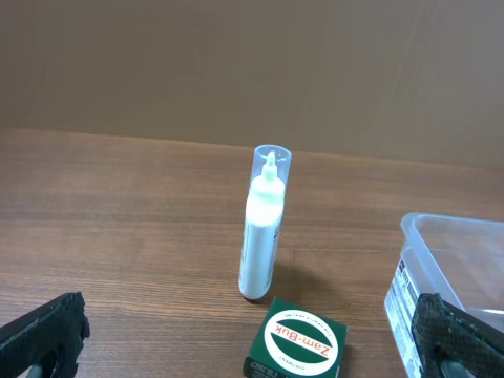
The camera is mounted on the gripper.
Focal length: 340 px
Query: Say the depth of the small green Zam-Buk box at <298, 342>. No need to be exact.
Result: about 0.26 meters
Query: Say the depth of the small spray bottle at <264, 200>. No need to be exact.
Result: about 0.27 meters
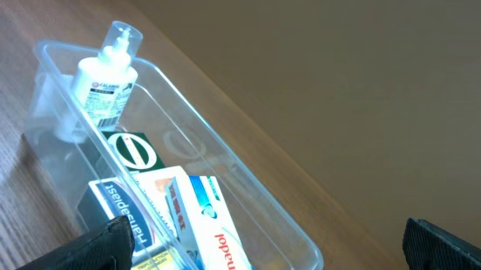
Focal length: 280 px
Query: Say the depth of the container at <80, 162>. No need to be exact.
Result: about 0.25 meters
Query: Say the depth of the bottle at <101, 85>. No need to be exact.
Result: about 0.28 meters
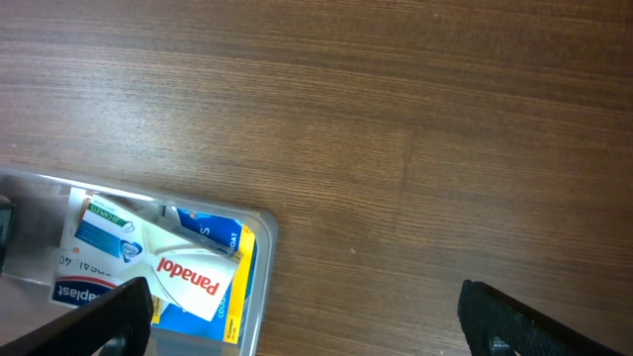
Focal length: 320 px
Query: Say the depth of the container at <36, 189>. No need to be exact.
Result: about 0.31 meters
